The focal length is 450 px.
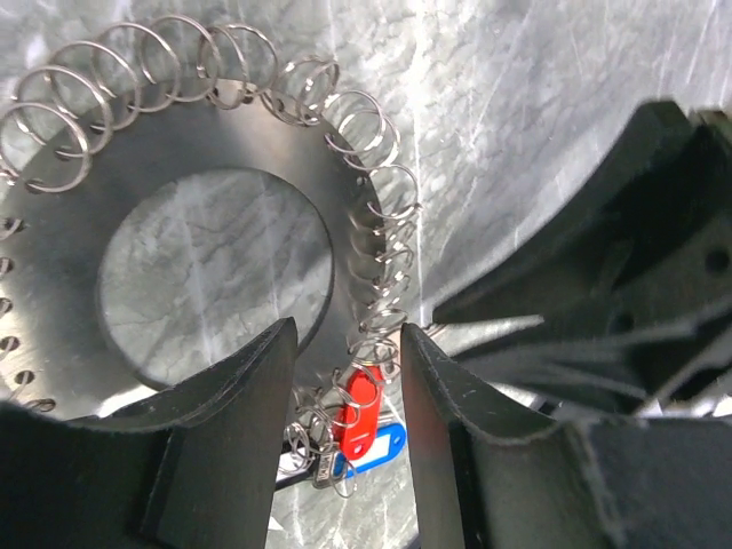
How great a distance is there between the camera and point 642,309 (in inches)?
5.38

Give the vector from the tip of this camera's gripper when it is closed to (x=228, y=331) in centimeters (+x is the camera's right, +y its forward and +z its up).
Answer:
(-4.6, 1.9, -0.3)

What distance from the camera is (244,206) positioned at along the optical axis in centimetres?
15.8

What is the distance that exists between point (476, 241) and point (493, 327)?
62 mm

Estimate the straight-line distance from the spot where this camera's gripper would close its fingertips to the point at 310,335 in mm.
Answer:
47

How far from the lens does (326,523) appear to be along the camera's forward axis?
23.6cm

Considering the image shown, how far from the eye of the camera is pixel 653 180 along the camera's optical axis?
0.15 metres

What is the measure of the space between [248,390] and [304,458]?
13.3 centimetres

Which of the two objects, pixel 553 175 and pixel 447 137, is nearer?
pixel 447 137

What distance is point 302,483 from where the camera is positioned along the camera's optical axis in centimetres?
21.7

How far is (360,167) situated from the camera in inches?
7.19

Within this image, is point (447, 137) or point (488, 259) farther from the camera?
point (488, 259)

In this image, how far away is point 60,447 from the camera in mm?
41

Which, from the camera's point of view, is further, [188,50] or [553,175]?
[553,175]

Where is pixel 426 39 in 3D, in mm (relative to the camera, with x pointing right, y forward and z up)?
(25, 183, 98)

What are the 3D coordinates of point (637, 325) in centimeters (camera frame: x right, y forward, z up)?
(8.4, 13.7, -1.5)

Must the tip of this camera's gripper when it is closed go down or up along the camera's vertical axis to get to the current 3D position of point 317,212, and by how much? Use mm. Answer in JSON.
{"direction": "up", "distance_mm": 43}

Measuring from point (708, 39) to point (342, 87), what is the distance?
334 millimetres

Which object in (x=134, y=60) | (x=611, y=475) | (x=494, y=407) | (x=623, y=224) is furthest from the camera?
(x=623, y=224)

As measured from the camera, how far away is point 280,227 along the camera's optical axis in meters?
0.17

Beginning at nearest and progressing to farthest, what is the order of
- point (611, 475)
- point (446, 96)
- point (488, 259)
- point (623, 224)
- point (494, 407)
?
point (611, 475)
point (494, 407)
point (623, 224)
point (446, 96)
point (488, 259)

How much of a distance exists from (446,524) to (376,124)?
150 mm

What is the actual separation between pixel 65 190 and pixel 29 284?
0.095 ft

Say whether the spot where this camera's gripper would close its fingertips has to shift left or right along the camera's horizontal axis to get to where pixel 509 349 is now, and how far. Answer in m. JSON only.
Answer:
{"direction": "right", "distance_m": 0.062}

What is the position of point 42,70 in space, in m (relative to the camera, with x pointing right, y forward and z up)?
(-0.083, 0.114, 0.054)

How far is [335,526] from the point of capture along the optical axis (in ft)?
0.79

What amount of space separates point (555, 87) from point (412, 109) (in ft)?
0.34
